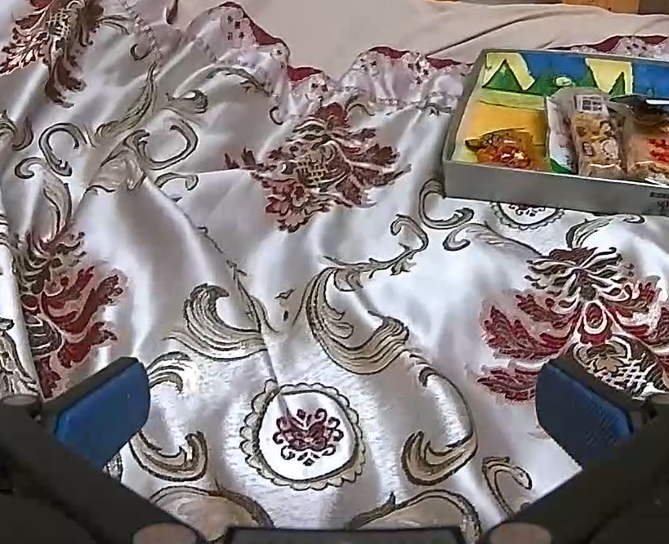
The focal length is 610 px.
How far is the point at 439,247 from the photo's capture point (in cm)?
43.3

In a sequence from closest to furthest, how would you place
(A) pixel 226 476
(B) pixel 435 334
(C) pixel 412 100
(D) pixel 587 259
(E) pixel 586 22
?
1. (A) pixel 226 476
2. (B) pixel 435 334
3. (D) pixel 587 259
4. (C) pixel 412 100
5. (E) pixel 586 22

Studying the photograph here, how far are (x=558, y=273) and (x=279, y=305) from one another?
7.28 inches

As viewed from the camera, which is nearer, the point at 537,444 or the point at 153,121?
the point at 537,444

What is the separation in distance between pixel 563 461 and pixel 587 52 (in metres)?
0.514

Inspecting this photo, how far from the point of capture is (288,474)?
267mm

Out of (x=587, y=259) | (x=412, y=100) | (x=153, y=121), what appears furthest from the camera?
(x=412, y=100)

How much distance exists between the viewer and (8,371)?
246mm

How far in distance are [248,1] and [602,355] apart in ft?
1.819

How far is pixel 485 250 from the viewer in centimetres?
41.7

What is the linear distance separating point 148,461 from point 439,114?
45.3 centimetres

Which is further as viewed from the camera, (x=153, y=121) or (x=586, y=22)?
(x=586, y=22)

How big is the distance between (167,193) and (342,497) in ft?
0.807

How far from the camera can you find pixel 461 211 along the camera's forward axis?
0.480 metres

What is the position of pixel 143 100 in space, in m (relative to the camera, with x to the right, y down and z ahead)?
(-0.175, -0.153, 0.517)

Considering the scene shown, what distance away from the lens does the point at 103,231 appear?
14.81 inches

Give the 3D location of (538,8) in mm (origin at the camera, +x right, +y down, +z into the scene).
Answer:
(262, -332, 690)

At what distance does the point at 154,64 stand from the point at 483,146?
1.100ft

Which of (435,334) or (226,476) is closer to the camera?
(226,476)

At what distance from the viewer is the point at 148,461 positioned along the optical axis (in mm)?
265

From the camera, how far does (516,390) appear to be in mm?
319

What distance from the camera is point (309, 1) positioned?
67.4 cm

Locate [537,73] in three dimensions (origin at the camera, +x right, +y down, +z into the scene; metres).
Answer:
(0.230, -0.222, 0.634)
